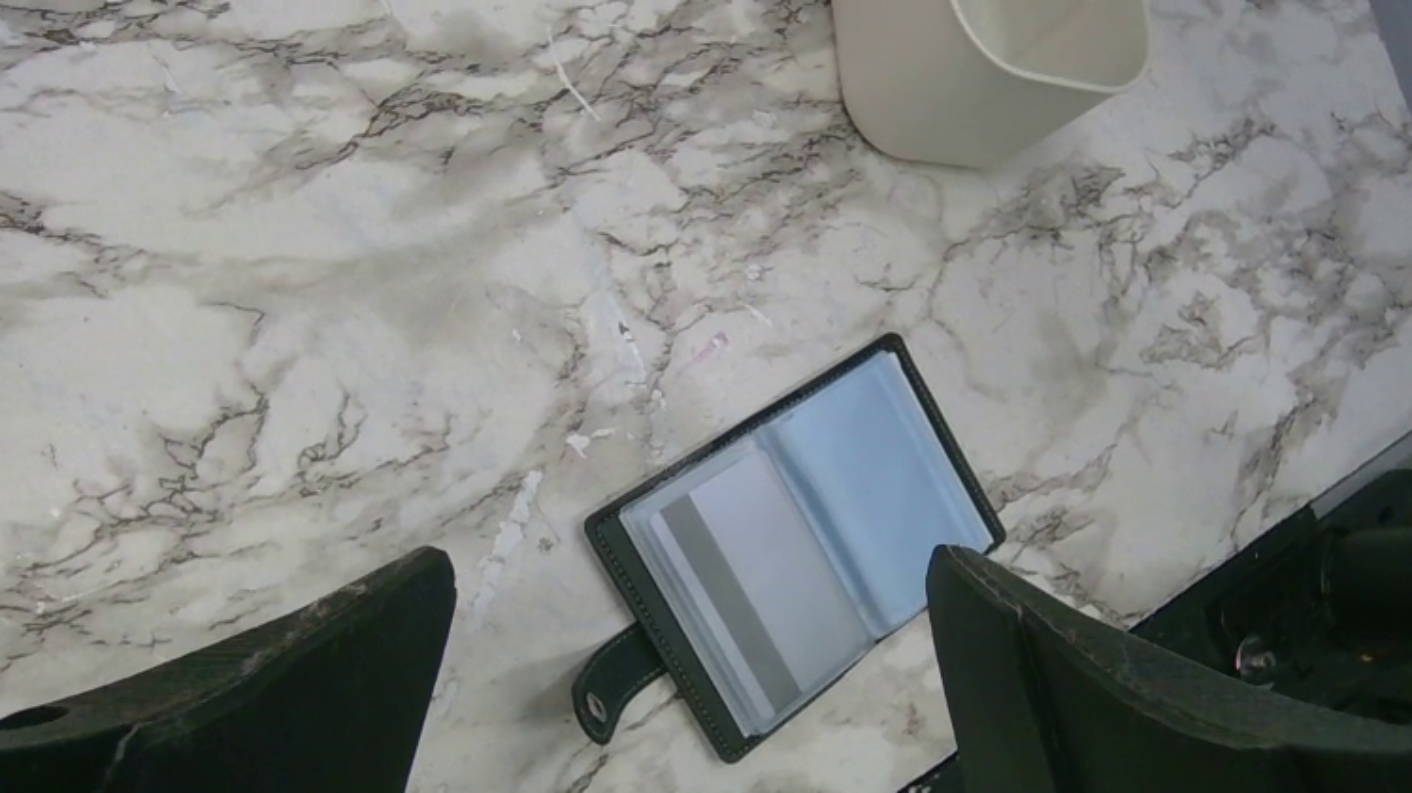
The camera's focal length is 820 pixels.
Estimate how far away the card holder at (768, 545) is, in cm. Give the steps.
Real span: about 10.1 cm
Edges: (693, 454), (832, 681)
Span in pixels = sqrt((832 - 693)^2 + (681 - 454)^2) = 266 px
Distance from the camera = focal length * real span / span in pixels = 820 * 10.1 / 266 = 31.1 cm
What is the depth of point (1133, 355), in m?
0.41
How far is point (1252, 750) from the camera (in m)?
0.06
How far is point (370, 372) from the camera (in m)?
0.27
